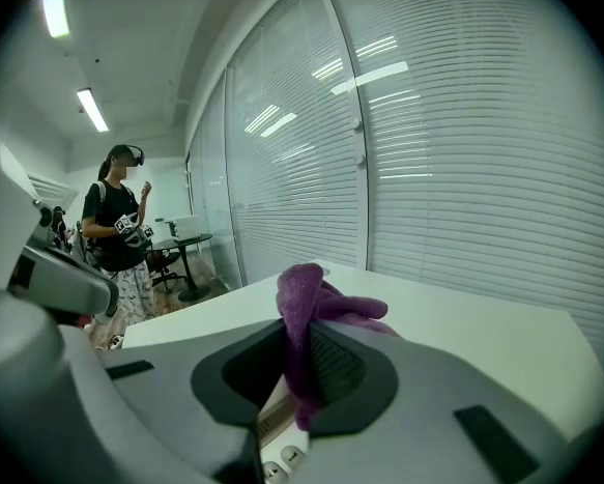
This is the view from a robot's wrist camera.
Could you estimate how far the surface at (168, 278) is from the camera?
A. 1.13 metres B. 0.68 metres C. 1.87 metres D. 0.41 metres
Answer:
C.
State how much farther from the camera the surface at (169, 236) is than the cloth near (309, 303).
A. 0.87 metres B. 1.60 metres C. 2.95 metres
Answer:
C.
What depth does the camera see the surface at (217, 211) at?
A. 3.04 metres B. 1.51 metres
Answer:
B.
How far would I have to move to get from the surface at (191, 235) to the cloth near (309, 303) in a straight line?
A. 0.41 metres B. 1.86 metres C. 0.87 metres D. 3.97 metres
Answer:
B.
Tell me: the surface at (222, 116) or the surface at (198, 253), which is nearer the camera?
A. the surface at (222, 116) B. the surface at (198, 253)
Answer:
A.
I'm trying to tell which is farther from the camera, the surface at (201, 289) or the surface at (191, 235).
A. the surface at (191, 235) B. the surface at (201, 289)
Answer:
B.
